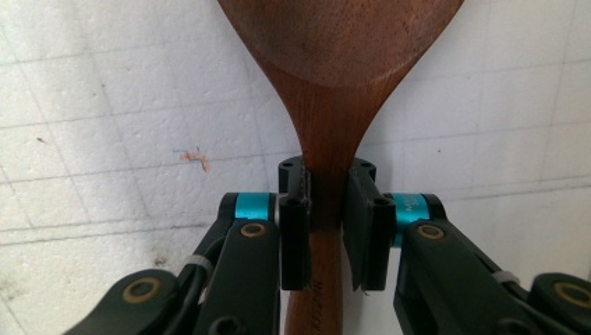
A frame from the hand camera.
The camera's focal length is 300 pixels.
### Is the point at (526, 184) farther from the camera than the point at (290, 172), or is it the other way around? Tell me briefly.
Farther: the point at (526, 184)

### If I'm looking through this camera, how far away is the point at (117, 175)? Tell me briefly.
4 inches, roughly.

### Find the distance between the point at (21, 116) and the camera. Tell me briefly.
Depth: 4 inches.

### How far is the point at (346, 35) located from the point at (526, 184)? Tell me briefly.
About 3 inches.

